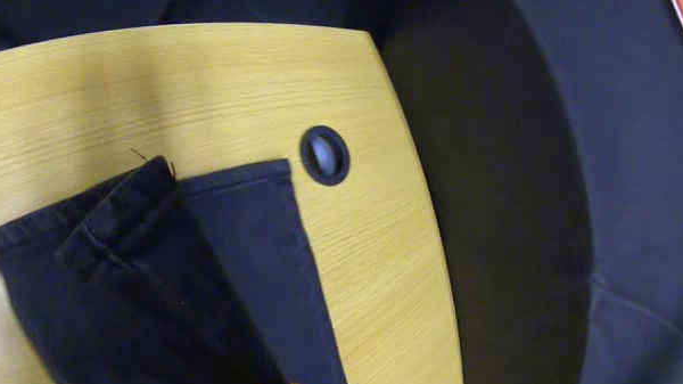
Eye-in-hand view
[request] What's the camera depth reading for the surface at (523, 130)?
[reply] 29.7 cm
[request] please estimate depth for the surface at (108, 63)
[reply] 19.6 cm
[request] Please compute the straight-line distance between the surface at (444, 235) and the surface at (108, 63).
[reply] 39.2 cm
[request] How far from the camera would you say the surface at (327, 75) is?
[reply] 34.1 cm
[request] Okay, the surface at (495, 348) versus the surface at (558, 198): which one's closer to the camera?
[reply] the surface at (558, 198)
